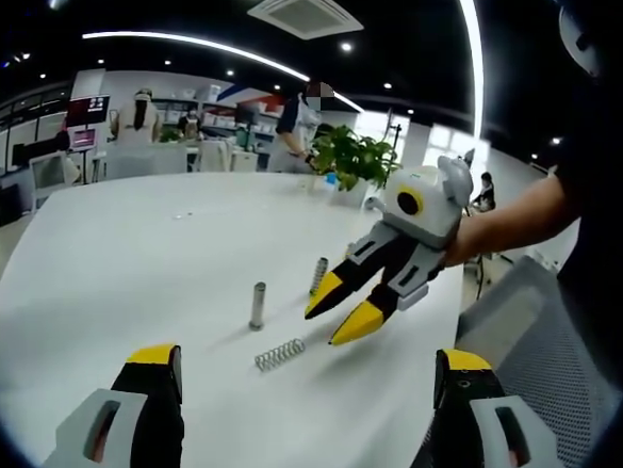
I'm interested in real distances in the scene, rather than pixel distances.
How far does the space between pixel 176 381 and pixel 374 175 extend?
0.927m

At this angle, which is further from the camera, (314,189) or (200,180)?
(314,189)

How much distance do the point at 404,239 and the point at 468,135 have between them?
5358 millimetres

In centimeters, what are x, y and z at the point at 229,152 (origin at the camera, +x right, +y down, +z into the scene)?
(-107.2, -106.8, 268.7)

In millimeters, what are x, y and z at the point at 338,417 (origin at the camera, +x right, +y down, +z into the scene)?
(22, 155, 144)

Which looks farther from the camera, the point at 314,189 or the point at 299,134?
the point at 299,134

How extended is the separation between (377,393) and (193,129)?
3.930 m

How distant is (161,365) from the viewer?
0.070 m

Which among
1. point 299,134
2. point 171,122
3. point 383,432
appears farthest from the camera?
point 171,122

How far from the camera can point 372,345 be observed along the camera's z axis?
9.24 inches

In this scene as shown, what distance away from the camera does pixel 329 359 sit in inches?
8.14

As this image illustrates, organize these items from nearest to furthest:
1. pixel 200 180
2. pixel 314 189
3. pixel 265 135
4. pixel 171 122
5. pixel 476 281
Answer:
pixel 200 180 < pixel 314 189 < pixel 476 281 < pixel 171 122 < pixel 265 135

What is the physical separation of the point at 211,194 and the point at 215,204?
0.117 metres

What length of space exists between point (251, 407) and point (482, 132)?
218.10 inches

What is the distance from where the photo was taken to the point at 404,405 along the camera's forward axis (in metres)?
0.158

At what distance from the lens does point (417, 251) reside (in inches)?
7.92

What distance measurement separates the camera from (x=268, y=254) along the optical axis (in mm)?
396

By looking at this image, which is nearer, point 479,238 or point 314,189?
point 479,238

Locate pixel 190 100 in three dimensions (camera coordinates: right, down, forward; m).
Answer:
(-2.527, -2.811, 3.605)

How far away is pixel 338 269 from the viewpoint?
0.215 meters

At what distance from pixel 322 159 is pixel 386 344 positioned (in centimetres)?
84.5

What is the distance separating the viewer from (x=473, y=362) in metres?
0.074

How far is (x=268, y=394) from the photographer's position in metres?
0.155
